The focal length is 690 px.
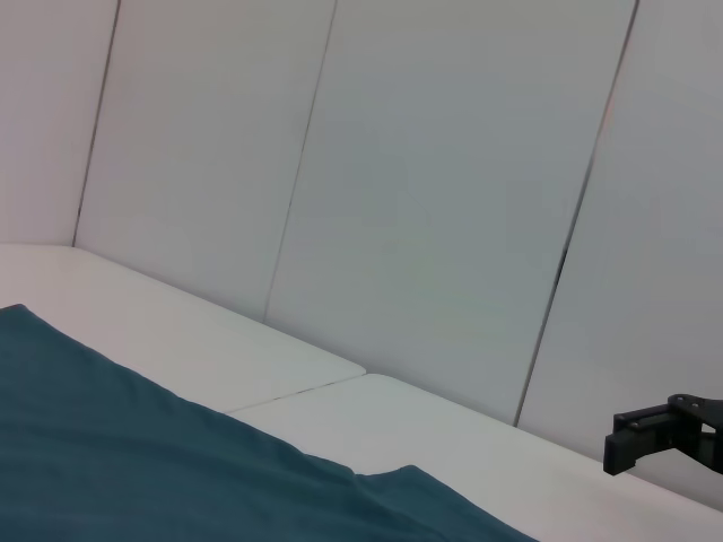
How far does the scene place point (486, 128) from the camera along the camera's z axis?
84.1 centimetres

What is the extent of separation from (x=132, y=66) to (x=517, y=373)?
751 millimetres

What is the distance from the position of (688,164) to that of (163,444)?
596 mm

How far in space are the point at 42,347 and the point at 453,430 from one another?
1.378ft

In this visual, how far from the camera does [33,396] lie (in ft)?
1.803

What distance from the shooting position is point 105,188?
1.122m

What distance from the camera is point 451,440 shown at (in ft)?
2.318

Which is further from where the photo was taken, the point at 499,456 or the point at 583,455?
the point at 583,455

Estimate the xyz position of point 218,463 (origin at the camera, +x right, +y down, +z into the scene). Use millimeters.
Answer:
(-101, 140, 514)

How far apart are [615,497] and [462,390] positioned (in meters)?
0.234

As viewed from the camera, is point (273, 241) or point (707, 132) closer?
point (707, 132)

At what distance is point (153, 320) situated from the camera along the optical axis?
0.852m

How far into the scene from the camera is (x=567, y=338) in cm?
79.8

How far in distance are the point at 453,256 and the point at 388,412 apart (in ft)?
0.746

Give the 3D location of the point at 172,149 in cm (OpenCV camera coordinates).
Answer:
(-28.0, -19.4, 106.2)

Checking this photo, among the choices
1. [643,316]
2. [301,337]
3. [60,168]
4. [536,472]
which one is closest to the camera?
[536,472]

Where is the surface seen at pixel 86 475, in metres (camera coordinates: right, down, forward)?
(-0.175, 0.131, 0.454)

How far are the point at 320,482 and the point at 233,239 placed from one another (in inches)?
22.09

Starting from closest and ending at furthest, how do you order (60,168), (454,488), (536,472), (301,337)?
(454,488), (536,472), (301,337), (60,168)

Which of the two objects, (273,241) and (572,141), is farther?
(273,241)

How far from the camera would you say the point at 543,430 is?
812 millimetres

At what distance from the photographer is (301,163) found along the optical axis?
3.165ft

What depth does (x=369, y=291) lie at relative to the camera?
0.917 m
